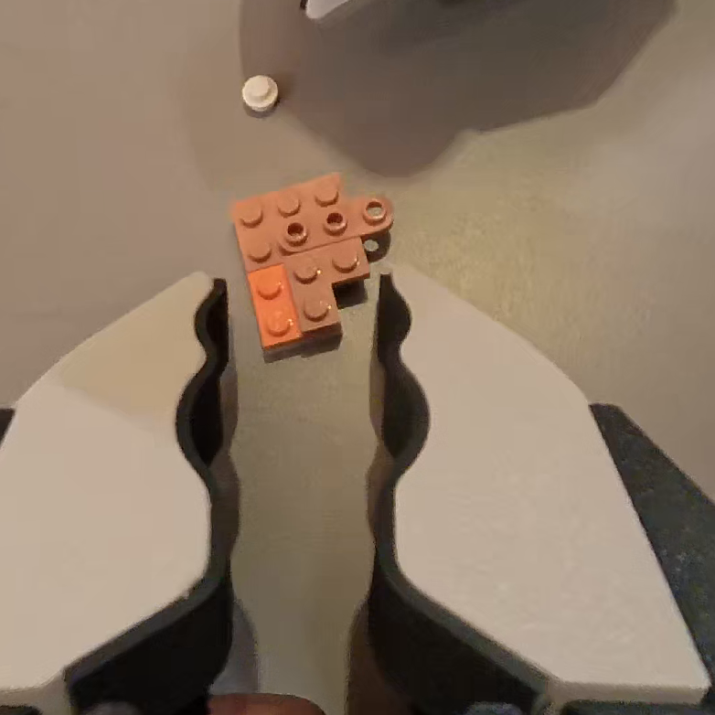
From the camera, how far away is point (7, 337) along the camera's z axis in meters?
0.153

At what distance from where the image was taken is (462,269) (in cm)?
15.3

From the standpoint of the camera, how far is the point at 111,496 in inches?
3.15

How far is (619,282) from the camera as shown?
15.2cm

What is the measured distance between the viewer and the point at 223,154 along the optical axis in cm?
16.1

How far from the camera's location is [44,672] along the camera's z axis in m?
0.063

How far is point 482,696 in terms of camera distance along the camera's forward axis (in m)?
0.070

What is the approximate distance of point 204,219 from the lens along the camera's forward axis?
0.158 meters

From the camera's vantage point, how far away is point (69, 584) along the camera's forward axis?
0.231 feet
